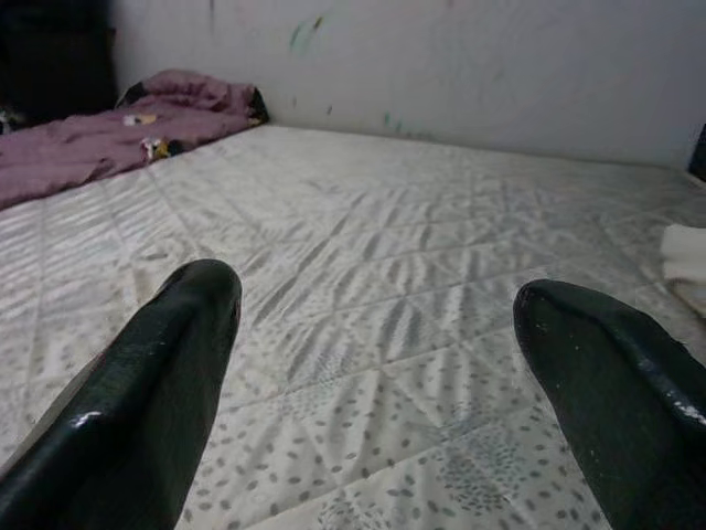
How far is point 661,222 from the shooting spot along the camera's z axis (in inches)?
33.60

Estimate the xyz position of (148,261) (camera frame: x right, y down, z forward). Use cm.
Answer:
(-27.7, -0.3, 60.1)

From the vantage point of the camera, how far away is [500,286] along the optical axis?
591 mm

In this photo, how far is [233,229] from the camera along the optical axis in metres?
0.71

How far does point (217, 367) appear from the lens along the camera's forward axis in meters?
0.09

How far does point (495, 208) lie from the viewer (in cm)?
86.7

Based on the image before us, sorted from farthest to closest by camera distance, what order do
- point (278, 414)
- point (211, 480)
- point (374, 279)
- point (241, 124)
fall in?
point (241, 124), point (374, 279), point (278, 414), point (211, 480)

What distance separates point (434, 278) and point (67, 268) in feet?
1.56

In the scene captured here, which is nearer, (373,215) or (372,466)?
(372,466)

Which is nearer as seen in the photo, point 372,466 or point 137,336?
point 137,336

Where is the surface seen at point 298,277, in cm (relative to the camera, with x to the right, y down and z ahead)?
(-7.2, 1.9, 57.7)

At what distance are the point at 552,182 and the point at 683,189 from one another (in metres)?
0.31

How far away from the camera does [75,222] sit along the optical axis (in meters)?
0.70

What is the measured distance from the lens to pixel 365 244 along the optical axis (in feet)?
2.23

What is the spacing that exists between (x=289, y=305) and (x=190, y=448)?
44.6 centimetres

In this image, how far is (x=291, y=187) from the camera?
0.91m

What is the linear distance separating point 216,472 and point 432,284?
35.4cm

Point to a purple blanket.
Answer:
[100,123]
